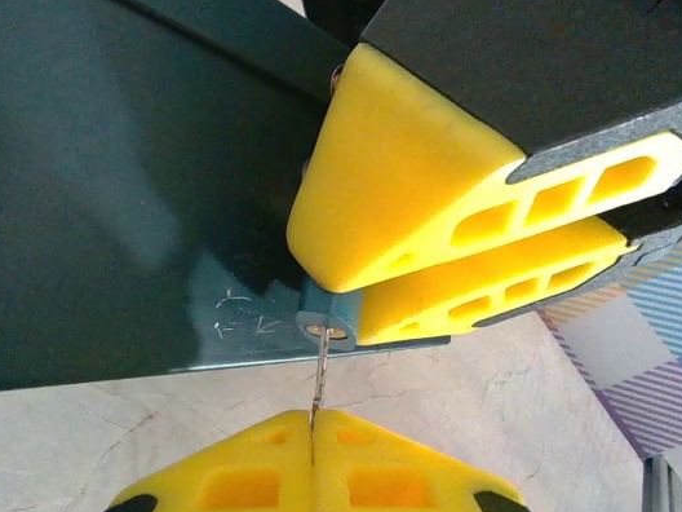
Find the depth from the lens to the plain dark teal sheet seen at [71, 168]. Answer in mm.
That's 67 mm.
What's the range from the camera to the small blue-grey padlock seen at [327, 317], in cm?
Estimated at 9.1 cm.
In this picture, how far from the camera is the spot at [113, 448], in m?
I'd say 0.176 m.
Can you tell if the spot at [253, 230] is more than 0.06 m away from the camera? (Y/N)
Y.
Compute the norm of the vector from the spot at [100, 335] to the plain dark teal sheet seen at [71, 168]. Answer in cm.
Roughly 2.4 cm.
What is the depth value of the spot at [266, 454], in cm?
Close to 7.4 cm.
